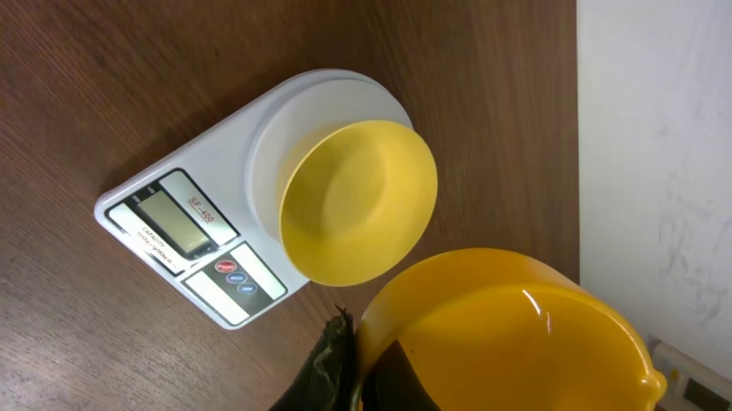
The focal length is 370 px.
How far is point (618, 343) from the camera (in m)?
0.096
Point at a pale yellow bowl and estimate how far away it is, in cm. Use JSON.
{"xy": [357, 202], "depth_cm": 29.5}
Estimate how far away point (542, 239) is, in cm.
56.5
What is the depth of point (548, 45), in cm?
40.4
